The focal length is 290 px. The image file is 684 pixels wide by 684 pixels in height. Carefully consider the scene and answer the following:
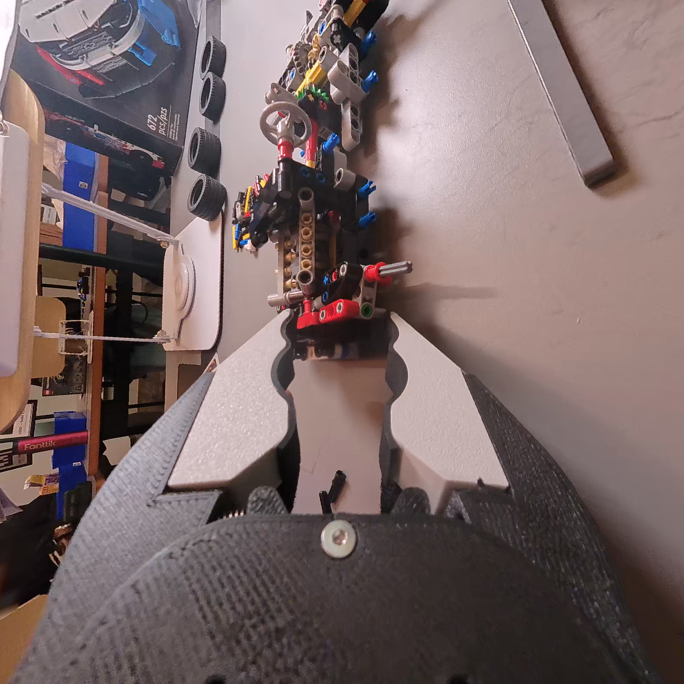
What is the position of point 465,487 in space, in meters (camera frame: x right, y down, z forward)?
(0.026, 0.032, 0.062)

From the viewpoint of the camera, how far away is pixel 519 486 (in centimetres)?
6.2

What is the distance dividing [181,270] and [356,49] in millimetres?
314

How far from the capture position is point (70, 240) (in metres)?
1.251

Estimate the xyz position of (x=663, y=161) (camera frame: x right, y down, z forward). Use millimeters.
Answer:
(97, -54, 87)

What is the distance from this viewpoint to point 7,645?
3.682 feet

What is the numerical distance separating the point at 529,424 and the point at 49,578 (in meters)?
2.338

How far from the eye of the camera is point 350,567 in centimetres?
4.7

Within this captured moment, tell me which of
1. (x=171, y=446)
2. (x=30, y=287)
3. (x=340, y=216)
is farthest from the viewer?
(x=30, y=287)

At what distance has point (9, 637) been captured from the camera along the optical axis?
3.699ft

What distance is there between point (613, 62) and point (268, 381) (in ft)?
0.505

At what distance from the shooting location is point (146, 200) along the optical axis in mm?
2151

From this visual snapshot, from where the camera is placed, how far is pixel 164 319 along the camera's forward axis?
1.479ft

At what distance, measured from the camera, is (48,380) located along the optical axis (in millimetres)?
1266

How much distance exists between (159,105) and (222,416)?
0.512 meters

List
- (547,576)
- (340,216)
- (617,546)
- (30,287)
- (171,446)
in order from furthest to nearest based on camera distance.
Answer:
(30,287)
(340,216)
(617,546)
(171,446)
(547,576)

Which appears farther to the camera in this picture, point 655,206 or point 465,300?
point 465,300

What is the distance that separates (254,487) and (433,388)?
56 millimetres

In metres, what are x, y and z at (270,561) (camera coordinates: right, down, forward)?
(-0.012, 0.036, 0.047)

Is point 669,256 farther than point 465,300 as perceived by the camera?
No

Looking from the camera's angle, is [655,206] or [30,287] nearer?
[655,206]

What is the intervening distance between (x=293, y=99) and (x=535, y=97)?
0.117 metres

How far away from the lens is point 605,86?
0.318 ft
